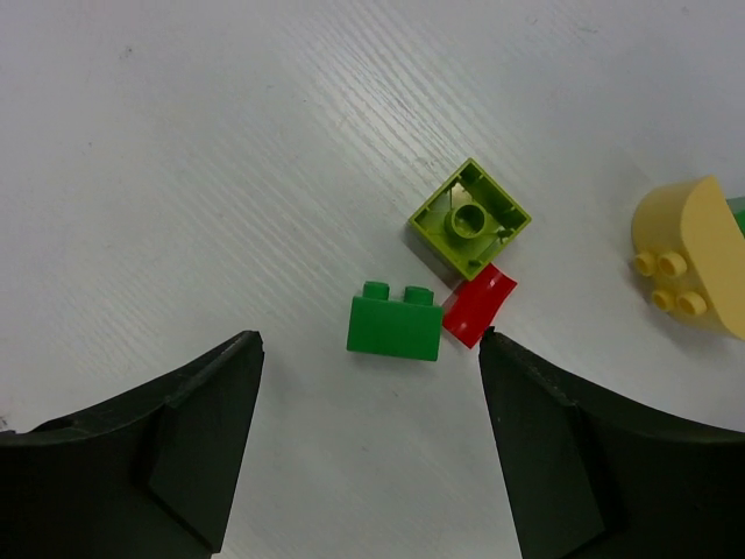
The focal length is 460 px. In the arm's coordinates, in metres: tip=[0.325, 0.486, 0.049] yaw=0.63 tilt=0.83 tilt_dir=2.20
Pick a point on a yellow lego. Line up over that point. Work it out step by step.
Yellow lego: at (687, 256)
Spot straight below the gripper: (369, 337)
Gap right in the picture ≈ 0.109 m
Gap up in the picture ≈ 0.027 m
Picture right, in the arm's axes = (cos(yaw), sin(yaw)) = (cos(0.63), sin(0.63)) = (0.808, 0.589)
Picture up, in the arm's axes = (-sin(yaw), cos(yaw)) = (-0.589, 0.808)
Move = gap right · picture right + gap up · picture up = 0.109 · (0.808, 0.589) + 0.027 · (-0.589, 0.808) = (0.072, 0.086) m
New position = tip + move = (0.325, 0.486) + (0.072, 0.086) = (0.397, 0.572) m
Length of the move = √(0.072² + 0.086²) = 0.112 m
Lined up already (within 0.02 m)? 0.112 ≥ 0.02, so no
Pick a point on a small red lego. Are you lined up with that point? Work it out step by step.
Small red lego: at (482, 305)
Spot straight below the gripper: (369, 337)
Gap right in the picture ≈ 0.042 m
Gap up in the picture ≈ 0.009 m
Picture right, in the arm's axes = (cos(yaw), sin(yaw)) = (cos(0.63), sin(0.63)) = (0.808, 0.589)
Picture up, in the arm's axes = (-sin(yaw), cos(yaw)) = (-0.589, 0.808)
Move = gap right · picture right + gap up · picture up = 0.042 · (0.808, 0.589) + 0.009 · (-0.589, 0.808) = (0.029, 0.032) m
New position = tip + move = (0.325, 0.486) + (0.029, 0.032) = (0.354, 0.518) m
Length of the move = √(0.029² + 0.032²) = 0.043 m
Lined up (within 0.02 m)? 0.043 ≥ 0.02, so no
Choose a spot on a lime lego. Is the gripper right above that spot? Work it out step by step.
Lime lego: at (469, 218)
Spot straight below the gripper: (369, 337)
Gap right in the picture ≈ 0.036 m
Gap up in the picture ≈ 0.041 m
Picture right, in the arm's axes = (cos(yaw), sin(yaw)) = (cos(0.63), sin(0.63)) = (0.808, 0.589)
Picture up, in the arm's axes = (-sin(yaw), cos(yaw)) = (-0.589, 0.808)
Move = gap right · picture right + gap up · picture up = 0.036 · (0.808, 0.589) + 0.041 · (-0.589, 0.808) = (0.005, 0.054) m
New position = tip + move = (0.325, 0.486) + (0.005, 0.054) = (0.330, 0.540) m
Length of the move = √(0.005² + 0.054²) = 0.054 m
Lined up (within 0.02 m)? 0.054 ≥ 0.02, so no
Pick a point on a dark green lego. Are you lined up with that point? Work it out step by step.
Dark green lego: at (396, 326)
Spot straight below the gripper: (369, 337)
Gap right in the picture ≈ 0.009 m
Gap up in the picture ≈ 0.004 m
Picture right, in the arm's axes = (cos(yaw), sin(yaw)) = (cos(0.63), sin(0.63)) = (0.808, 0.589)
Picture up, in the arm's axes = (-sin(yaw), cos(yaw)) = (-0.589, 0.808)
Move = gap right · picture right + gap up · picture up = 0.009 · (0.808, 0.589) + 0.004 · (-0.589, 0.808) = (0.005, 0.009) m
New position = tip + move = (0.325, 0.486) + (0.005, 0.009) = (0.330, 0.495) m
Length of the move = √(0.005² + 0.009²) = 0.010 m
Lined up (within 0.02 m)? 0.010 < 0.02, so yes
